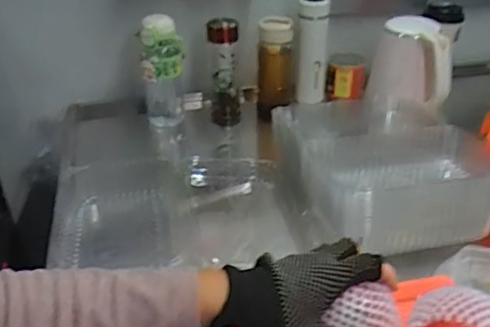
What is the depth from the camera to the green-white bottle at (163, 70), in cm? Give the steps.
Edges: (156, 13), (172, 127)
Actual size parallel to the image plane: about 23.6 cm
Apparent size = sqrt((172 - 156)^2 + (127 - 13)^2) = 115 px
Focal length: about 530 px
Distance = focal length * actual size / apparent size = 530 * 23.6 / 115 = 108.8 cm
